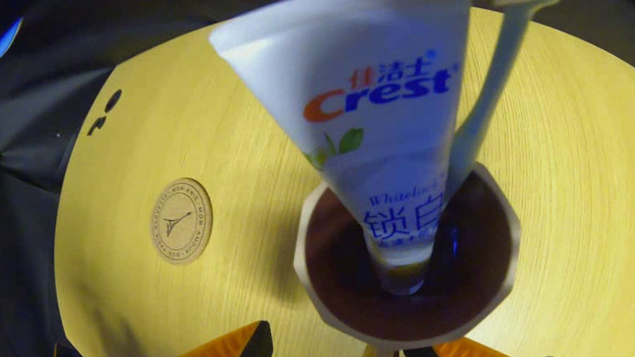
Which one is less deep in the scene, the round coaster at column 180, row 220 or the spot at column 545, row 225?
The spot at column 545, row 225
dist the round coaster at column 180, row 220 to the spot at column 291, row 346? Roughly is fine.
~6 inches
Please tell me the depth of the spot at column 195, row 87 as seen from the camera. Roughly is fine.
~11 inches
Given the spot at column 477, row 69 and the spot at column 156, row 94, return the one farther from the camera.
The spot at column 156, row 94
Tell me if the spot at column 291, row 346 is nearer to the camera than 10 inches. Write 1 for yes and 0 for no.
1
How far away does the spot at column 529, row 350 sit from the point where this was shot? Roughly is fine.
~4 inches
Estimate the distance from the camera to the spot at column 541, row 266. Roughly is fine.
~5 inches
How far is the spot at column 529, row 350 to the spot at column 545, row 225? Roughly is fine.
~4 inches
